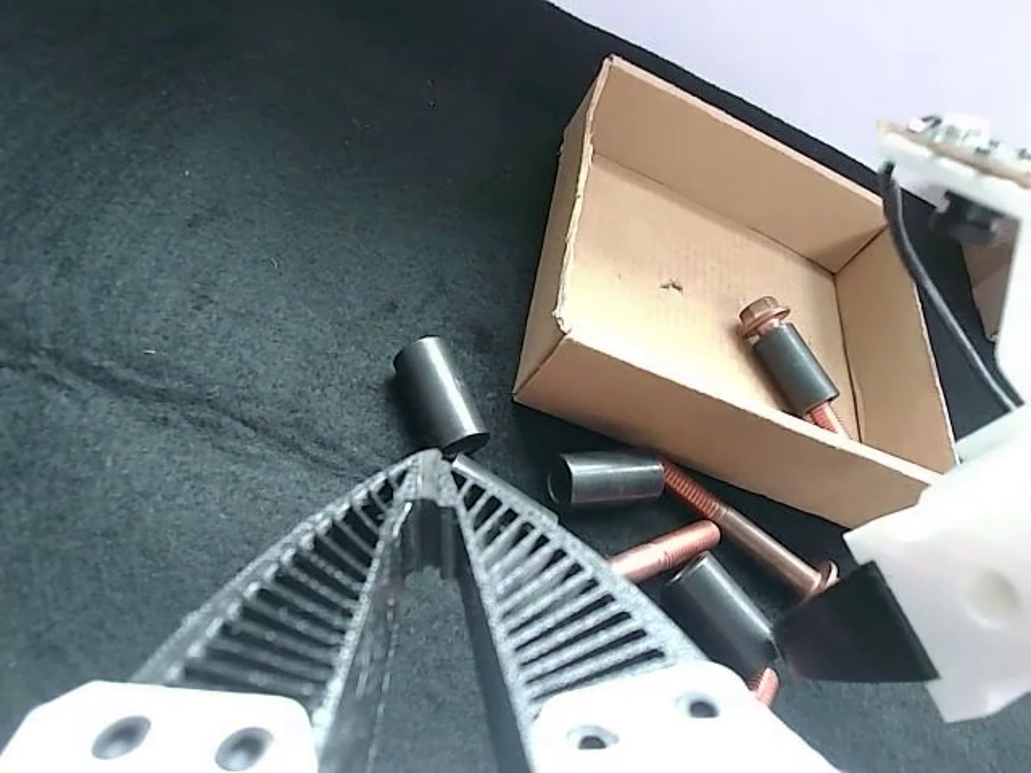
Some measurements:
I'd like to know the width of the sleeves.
18 millimeters
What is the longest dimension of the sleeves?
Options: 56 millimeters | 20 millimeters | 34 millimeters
34 millimeters
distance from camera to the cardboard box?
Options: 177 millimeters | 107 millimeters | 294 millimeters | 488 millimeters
294 millimeters
